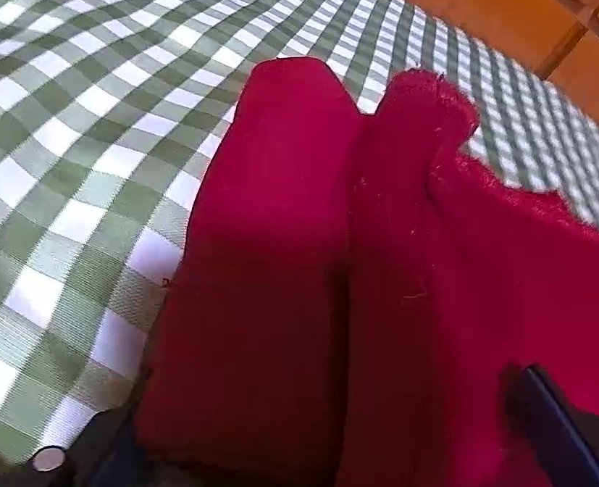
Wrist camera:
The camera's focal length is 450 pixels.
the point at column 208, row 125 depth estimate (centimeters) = 18.7
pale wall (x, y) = Not in the image.
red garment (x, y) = column 424, row 309
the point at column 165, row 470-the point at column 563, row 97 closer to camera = point at column 165, row 470
